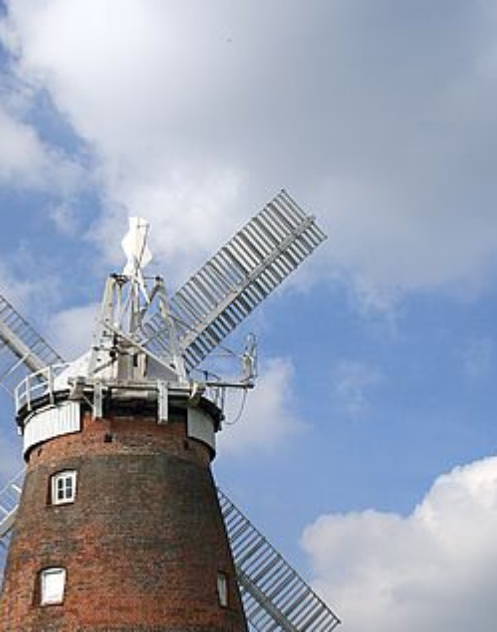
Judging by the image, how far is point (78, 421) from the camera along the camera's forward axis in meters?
24.7

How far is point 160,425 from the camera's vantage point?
24.8 metres

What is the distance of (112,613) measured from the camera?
22901 mm

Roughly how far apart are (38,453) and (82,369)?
172cm

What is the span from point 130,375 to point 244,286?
3.97 meters

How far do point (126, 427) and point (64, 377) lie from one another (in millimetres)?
1487

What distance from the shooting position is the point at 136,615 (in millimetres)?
22895

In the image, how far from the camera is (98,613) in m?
22.9

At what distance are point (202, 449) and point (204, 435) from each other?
0.85ft

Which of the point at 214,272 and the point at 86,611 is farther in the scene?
the point at 214,272

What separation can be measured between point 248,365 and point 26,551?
5.29 meters

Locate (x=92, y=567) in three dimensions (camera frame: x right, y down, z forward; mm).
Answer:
(-2583, 4170, 23353)

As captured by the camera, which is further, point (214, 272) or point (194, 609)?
point (214, 272)

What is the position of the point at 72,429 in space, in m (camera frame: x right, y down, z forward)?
(-3.07, 1.99, 24.74)

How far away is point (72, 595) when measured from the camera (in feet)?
76.1

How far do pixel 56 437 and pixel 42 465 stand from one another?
58 centimetres

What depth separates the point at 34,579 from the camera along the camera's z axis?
23.8 metres

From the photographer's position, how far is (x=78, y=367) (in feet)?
83.4

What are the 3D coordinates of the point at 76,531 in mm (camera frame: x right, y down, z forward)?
(-2899, 3638, 23799)

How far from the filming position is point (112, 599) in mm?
23022
